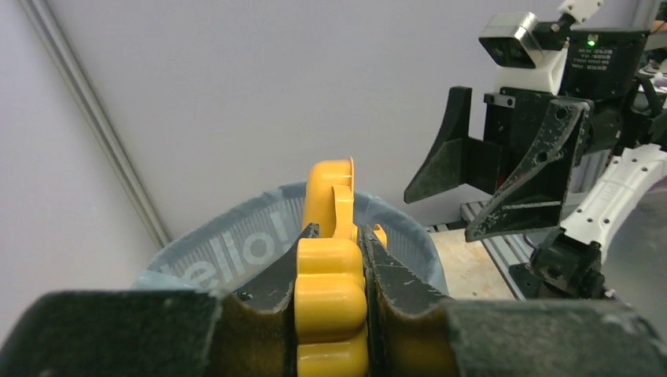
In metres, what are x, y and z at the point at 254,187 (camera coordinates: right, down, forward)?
(-0.191, -0.003, 0.767)

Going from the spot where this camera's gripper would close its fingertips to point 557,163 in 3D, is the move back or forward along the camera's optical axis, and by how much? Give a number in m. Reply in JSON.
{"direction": "forward", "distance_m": 0.103}

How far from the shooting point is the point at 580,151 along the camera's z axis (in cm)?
24.9

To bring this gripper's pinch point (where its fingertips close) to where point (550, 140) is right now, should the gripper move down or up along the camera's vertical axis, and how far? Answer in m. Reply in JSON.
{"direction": "up", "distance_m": 0.055}

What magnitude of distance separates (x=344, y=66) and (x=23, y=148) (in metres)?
0.535

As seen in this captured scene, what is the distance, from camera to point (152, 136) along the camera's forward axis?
2.269ft

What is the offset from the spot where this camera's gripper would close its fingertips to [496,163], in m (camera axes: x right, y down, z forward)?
(0.147, -0.043, 0.167)

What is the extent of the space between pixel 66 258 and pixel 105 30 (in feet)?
1.303

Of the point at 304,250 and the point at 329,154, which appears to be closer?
the point at 304,250

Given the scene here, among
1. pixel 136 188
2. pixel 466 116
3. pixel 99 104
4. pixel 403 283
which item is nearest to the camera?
pixel 403 283

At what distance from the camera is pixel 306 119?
2.267 feet

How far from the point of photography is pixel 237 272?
408 mm

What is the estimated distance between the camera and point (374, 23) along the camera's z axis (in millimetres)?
605

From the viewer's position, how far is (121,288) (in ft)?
2.218

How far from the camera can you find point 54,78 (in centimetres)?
58.4

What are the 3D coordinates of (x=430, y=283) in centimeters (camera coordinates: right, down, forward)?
(7.4, 7.7, 27.5)

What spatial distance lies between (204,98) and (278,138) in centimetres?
16.0

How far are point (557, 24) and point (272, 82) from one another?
0.502 meters

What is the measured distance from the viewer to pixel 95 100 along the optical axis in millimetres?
638

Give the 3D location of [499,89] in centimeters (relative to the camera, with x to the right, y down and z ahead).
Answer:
(14.7, -9.1, 30.8)

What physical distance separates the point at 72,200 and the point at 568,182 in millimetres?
721

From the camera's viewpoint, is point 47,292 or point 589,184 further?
point 589,184

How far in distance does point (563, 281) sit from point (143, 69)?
0.781 meters

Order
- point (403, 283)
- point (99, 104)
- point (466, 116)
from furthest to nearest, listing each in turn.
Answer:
point (99, 104) → point (466, 116) → point (403, 283)

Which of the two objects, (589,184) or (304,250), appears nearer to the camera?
(304,250)

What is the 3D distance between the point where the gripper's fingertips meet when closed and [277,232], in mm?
299

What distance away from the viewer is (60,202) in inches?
22.14
